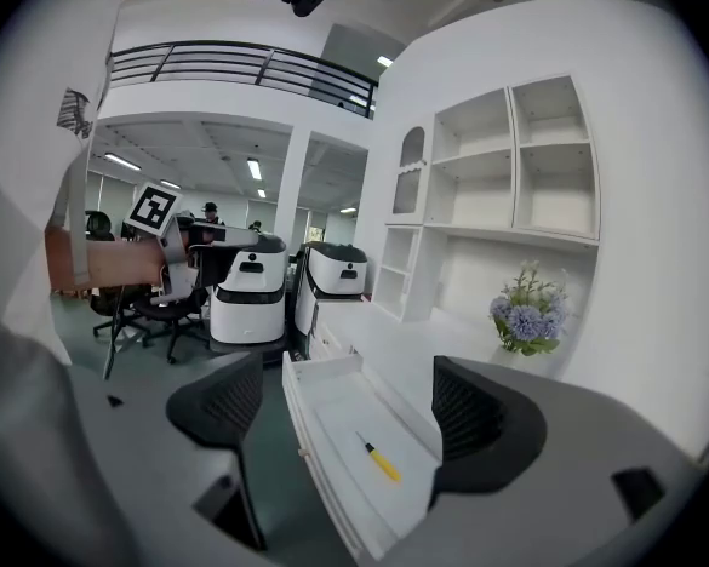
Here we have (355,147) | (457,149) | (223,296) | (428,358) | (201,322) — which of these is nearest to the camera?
(428,358)

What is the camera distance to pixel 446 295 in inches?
41.17

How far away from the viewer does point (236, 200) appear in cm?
463.3

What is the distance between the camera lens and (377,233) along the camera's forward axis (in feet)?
5.81

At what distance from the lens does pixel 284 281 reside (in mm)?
1441

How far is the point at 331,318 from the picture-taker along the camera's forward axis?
2.850 feet

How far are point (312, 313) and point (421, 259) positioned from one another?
1.00m

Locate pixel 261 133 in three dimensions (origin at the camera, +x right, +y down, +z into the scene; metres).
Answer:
(-1.391, -2.246, 2.049)

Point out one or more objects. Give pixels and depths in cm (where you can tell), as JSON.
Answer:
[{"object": "screwdriver", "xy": [381, 459]}, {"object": "drawer", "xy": [322, 391], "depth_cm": 56.3}]

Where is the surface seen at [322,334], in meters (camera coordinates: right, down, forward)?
(-0.163, 0.270, 0.933)

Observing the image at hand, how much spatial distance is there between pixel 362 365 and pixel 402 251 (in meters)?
0.77

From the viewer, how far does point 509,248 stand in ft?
2.37

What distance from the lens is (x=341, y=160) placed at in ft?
8.90

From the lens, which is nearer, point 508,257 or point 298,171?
point 508,257

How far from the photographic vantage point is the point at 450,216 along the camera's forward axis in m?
0.93

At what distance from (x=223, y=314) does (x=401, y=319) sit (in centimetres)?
122.2

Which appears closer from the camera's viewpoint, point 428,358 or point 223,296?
point 428,358

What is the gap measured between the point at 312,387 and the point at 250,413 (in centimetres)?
58.8
